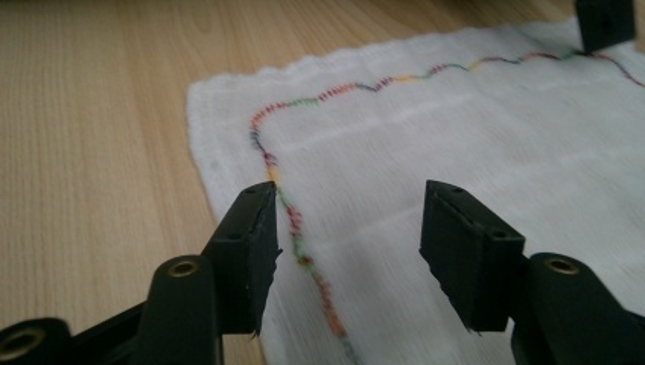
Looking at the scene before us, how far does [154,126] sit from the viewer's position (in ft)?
0.497

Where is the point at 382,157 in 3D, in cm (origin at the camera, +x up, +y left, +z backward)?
(1.2, -2.9, -15.4)

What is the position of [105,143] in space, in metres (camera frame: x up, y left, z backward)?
(0.018, 0.096, -0.146)

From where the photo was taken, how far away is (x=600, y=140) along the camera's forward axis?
0.561 ft

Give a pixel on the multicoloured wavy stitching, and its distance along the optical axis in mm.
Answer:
[305,260], 128 mm

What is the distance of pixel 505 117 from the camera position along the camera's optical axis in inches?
6.79

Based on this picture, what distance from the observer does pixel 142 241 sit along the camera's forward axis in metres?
0.127

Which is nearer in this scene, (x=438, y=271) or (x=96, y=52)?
(x=438, y=271)

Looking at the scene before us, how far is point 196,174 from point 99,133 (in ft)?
0.165

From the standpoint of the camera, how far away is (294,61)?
0.587ft

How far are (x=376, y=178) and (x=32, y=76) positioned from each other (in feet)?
0.568

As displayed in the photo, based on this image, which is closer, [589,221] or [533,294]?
[533,294]

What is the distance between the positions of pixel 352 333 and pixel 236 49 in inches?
6.00

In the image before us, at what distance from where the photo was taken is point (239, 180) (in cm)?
14.2

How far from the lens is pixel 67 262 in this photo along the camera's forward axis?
0.121 meters

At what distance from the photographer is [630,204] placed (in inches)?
6.02

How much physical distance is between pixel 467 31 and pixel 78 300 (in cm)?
24.1

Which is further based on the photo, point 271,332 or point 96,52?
point 96,52
